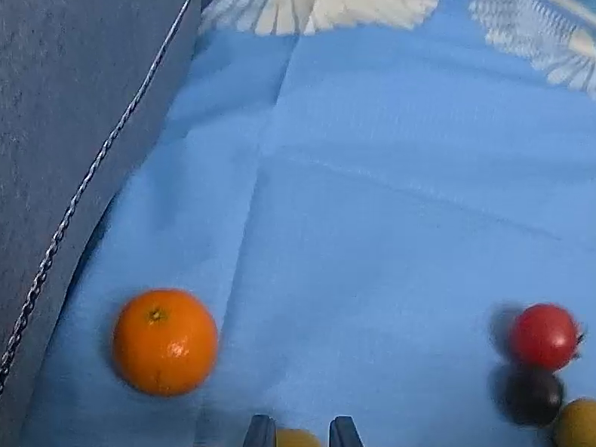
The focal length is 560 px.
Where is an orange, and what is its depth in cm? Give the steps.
Position in the image: (164, 342)
Endpoints: (164, 289), (164, 396)
Apparent span = 396 - 289 = 107 px
Real span ~ 3.9 cm
Distance from the camera = focal length * real span / apparent span = 560 * 3.9 / 107 = 20.4 cm
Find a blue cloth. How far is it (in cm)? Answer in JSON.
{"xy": [397, 212], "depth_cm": 27.5}
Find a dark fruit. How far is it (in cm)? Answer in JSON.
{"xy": [533, 395], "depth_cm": 22.3}
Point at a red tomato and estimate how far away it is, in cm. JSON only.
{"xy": [545, 334], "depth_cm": 23.2}
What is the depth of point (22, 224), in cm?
16.0
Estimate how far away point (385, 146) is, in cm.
29.5
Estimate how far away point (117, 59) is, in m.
0.205
